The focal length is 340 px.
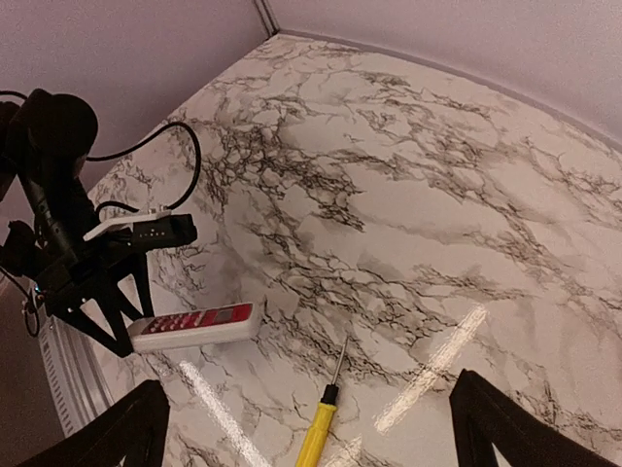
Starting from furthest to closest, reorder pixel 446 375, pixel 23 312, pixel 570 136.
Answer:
pixel 23 312, pixel 570 136, pixel 446 375

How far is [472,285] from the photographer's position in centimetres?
30.6

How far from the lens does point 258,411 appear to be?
30.6 cm

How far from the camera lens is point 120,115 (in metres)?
0.671

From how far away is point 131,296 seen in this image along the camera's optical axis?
0.436 m

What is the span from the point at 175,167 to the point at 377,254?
0.399m

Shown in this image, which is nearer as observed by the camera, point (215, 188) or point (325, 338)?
point (325, 338)

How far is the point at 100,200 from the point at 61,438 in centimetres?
45.8

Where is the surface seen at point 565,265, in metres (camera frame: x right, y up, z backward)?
(0.276, -0.036, -0.278)

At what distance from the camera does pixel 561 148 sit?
1.133 ft

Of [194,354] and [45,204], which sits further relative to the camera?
[194,354]

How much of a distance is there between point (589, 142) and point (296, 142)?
43.5cm

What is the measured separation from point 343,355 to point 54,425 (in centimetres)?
46.2

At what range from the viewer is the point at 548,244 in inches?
11.64

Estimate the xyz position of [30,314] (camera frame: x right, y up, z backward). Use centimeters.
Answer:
(-54.5, -16.7, -50.3)

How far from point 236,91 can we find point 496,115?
489 mm

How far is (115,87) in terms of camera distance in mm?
630

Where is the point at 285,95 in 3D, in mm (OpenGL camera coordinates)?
(-33, 245, -575)

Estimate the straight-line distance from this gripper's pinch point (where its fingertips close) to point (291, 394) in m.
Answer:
0.241

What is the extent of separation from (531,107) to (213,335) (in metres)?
0.510

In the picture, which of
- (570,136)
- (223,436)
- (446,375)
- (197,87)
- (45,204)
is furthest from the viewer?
(197,87)

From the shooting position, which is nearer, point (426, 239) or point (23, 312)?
point (426, 239)

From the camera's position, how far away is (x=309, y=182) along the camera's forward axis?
44.4cm

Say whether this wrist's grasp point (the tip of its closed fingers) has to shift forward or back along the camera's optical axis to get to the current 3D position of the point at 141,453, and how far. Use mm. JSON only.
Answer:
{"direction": "back", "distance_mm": 18}

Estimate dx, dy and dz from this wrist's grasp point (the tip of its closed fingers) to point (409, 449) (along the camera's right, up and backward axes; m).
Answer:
(0.093, -0.143, -0.152)

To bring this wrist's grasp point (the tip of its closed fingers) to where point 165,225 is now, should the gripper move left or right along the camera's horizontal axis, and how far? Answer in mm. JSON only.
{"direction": "left", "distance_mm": 111}

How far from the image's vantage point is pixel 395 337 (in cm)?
30.6
